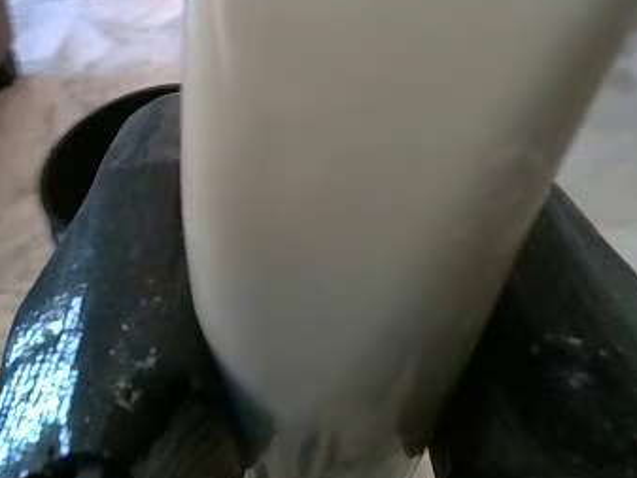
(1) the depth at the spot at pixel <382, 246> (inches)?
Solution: 3.3 in
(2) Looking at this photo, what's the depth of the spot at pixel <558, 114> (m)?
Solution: 0.079 m
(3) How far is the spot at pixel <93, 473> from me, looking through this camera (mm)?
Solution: 84 mm
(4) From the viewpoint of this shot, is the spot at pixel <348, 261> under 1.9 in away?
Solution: Nope
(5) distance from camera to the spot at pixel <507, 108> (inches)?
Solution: 2.9 in
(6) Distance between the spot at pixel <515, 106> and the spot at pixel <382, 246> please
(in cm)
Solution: 2.0 cm
